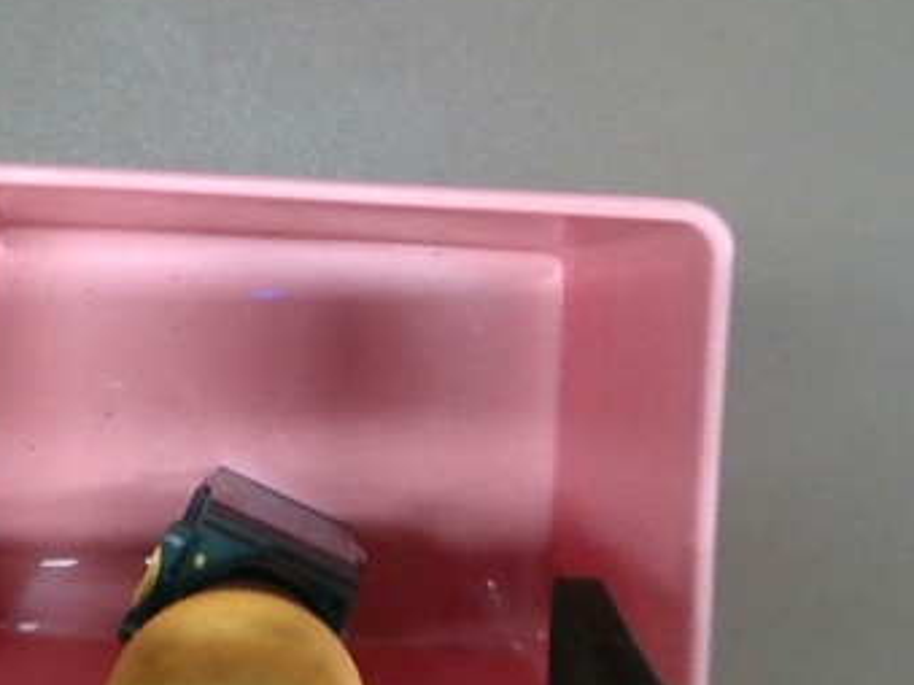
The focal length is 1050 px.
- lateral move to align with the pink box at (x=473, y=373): Right: 0.045 m
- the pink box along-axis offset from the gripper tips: 0.070 m
